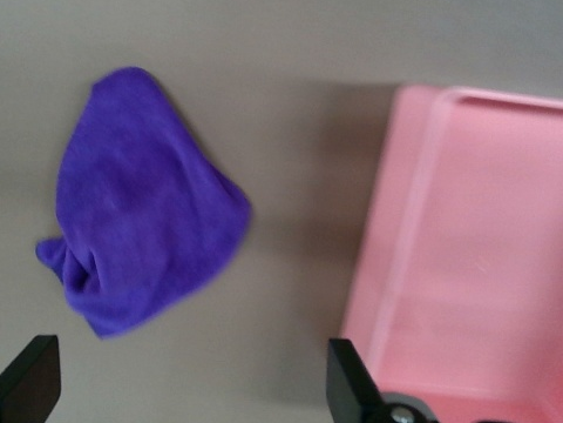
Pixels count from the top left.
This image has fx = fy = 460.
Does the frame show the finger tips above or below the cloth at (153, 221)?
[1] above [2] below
2
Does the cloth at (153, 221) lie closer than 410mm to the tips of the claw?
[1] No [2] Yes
2
